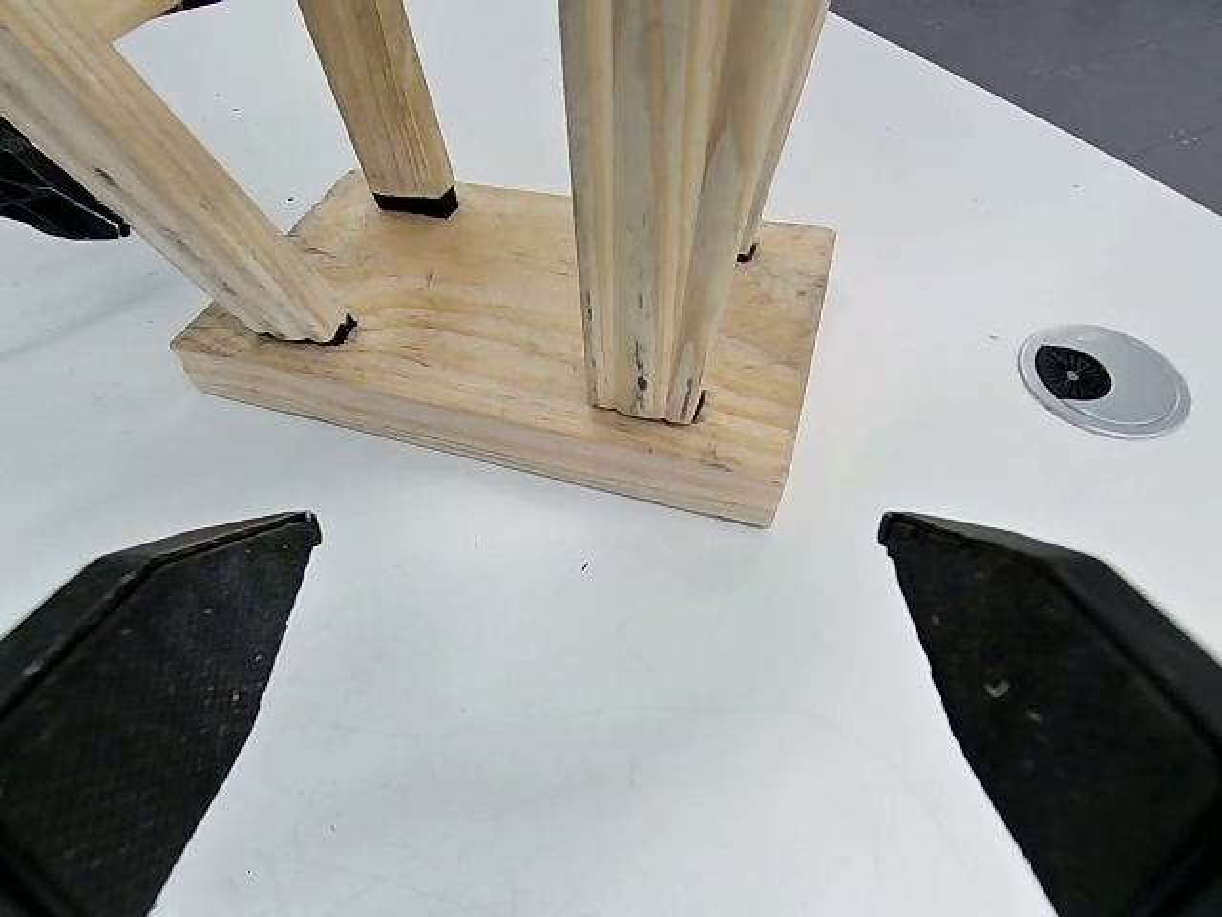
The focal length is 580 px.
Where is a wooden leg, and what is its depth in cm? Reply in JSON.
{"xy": [363, 37], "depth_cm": 20.4}
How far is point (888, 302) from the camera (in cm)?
25.0
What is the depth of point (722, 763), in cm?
15.7
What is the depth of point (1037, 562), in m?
0.064
